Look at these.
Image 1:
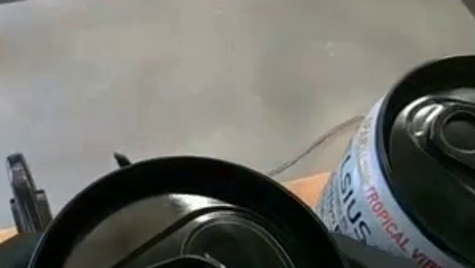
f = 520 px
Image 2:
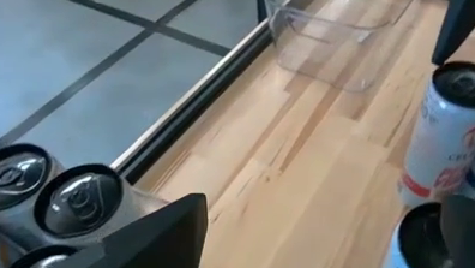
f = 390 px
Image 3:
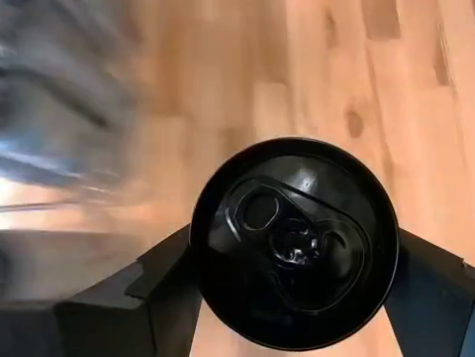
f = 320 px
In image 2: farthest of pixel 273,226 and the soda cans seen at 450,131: Pixel 273,226.
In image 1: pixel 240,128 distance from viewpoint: 140 cm.
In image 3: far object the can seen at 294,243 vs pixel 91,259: Pixel 91,259.
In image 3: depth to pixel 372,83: 36 cm.
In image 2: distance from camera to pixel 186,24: 225 cm.
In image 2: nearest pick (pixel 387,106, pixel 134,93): Pixel 387,106.
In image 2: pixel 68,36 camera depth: 232 cm.
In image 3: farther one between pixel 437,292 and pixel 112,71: Pixel 112,71.
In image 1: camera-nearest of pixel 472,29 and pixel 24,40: Pixel 24,40.
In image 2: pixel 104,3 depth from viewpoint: 252 cm.
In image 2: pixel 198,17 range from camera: 228 cm.
